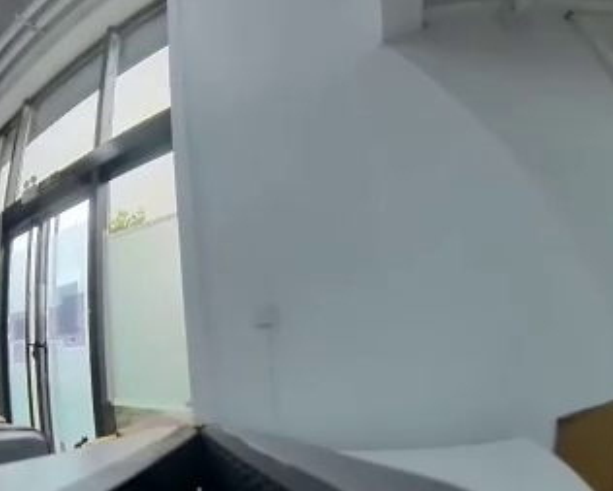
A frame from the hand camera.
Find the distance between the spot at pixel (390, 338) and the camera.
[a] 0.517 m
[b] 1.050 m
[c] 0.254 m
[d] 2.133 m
b
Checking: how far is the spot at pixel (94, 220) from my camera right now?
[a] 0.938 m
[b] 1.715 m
b
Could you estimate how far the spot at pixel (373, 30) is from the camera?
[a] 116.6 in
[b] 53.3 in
b
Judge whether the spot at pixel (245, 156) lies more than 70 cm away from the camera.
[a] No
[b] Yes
b
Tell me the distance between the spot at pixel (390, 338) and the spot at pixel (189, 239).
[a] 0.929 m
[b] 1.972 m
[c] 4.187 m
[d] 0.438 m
a
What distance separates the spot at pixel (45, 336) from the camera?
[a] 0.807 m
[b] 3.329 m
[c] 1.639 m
c
